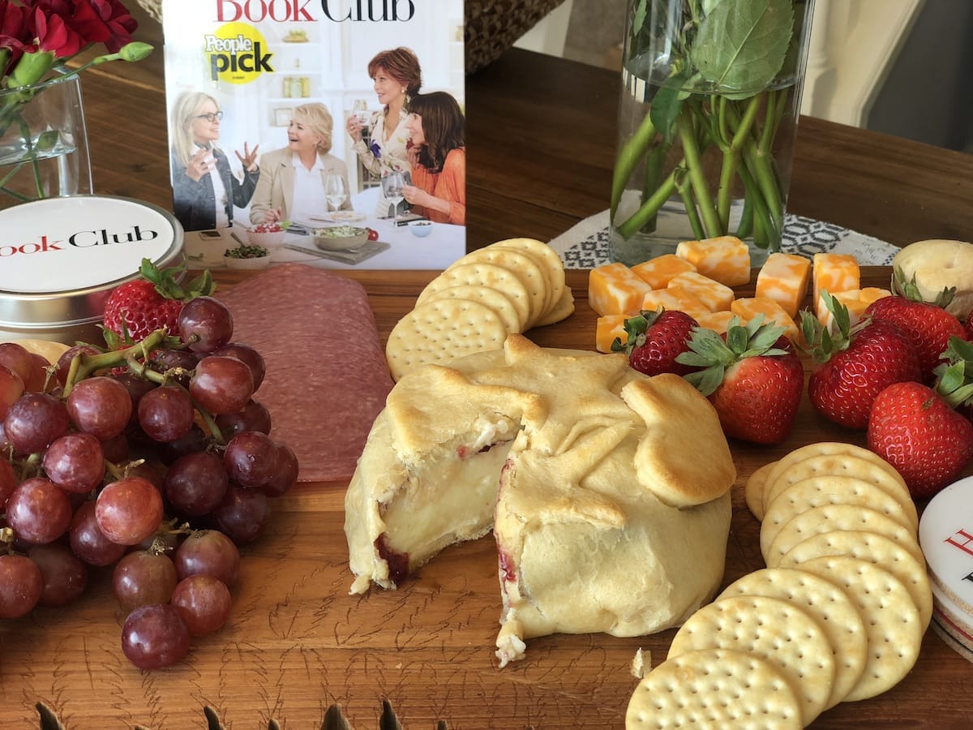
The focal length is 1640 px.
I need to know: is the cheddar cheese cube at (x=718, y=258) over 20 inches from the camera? Yep
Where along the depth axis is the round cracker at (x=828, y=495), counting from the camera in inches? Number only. 21.3
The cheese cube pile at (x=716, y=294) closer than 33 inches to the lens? Yep
